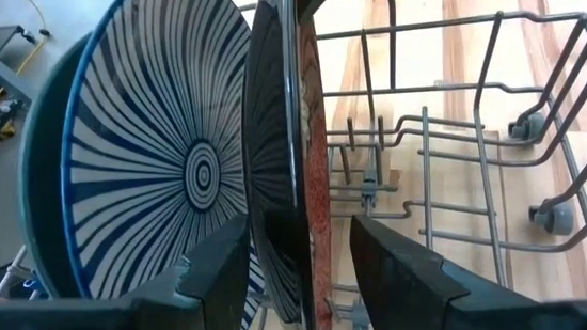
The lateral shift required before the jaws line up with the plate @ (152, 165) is 6.5 centimetres left.
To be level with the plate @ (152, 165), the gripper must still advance 5.4 centimetres.
